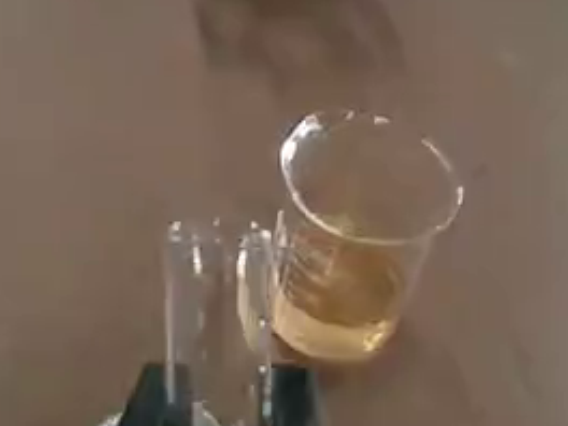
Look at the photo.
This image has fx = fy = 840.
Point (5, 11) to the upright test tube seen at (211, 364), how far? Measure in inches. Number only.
18.3
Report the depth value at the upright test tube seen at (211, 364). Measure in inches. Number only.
5.2
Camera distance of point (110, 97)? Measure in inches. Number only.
19.6
